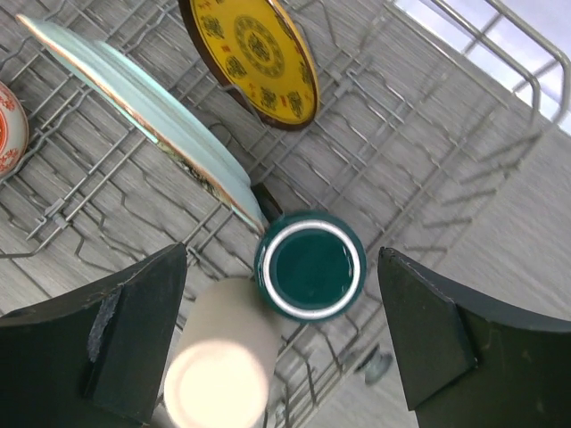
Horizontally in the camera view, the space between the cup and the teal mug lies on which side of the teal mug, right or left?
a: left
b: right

a: left

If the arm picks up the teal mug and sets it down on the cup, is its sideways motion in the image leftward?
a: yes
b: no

a: yes

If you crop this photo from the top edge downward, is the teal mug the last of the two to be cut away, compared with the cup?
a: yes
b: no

b: no

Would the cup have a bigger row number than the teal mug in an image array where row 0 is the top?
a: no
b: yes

b: yes

